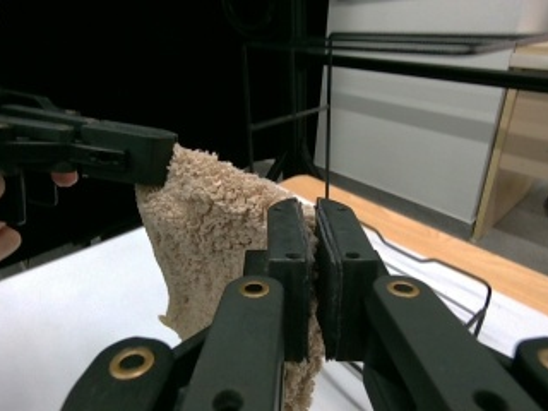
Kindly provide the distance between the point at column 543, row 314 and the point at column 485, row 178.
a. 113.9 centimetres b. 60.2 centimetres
a
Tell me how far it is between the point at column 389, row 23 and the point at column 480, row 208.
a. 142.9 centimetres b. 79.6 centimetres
b
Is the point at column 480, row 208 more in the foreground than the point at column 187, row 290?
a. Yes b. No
b
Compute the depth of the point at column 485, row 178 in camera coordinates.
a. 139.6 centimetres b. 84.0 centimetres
a
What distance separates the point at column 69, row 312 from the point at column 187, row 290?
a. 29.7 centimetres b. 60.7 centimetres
a
